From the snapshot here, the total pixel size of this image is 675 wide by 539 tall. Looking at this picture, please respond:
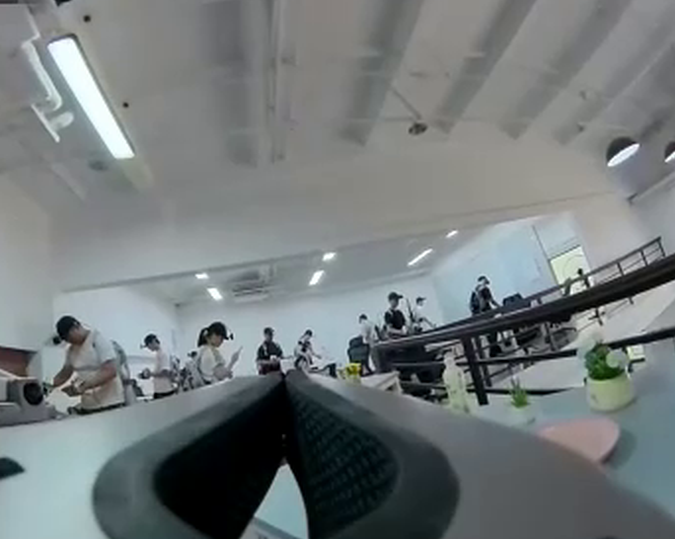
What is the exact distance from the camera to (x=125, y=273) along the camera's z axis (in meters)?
2.74

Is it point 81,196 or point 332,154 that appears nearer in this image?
point 81,196

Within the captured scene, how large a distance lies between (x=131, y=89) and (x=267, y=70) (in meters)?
1.23

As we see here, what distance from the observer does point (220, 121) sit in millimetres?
2648

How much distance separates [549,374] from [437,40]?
3909mm

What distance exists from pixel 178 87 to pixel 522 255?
658.7 cm

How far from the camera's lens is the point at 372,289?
6.20 meters

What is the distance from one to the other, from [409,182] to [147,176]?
3.28 metres

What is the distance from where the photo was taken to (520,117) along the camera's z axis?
418.8 cm

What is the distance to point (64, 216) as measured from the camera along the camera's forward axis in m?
2.65

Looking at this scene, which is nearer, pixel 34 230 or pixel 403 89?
pixel 34 230

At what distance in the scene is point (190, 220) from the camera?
306.1 cm

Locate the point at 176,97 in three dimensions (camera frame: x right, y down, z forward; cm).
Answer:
(-143.6, -155.5, 217.1)

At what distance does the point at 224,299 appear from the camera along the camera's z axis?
5.46 m

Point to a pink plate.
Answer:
(579, 437)

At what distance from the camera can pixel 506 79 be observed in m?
3.41

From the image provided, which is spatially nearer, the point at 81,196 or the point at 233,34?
the point at 233,34

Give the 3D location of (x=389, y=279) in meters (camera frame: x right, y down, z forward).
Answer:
(1.086, 0.212, 6.252)
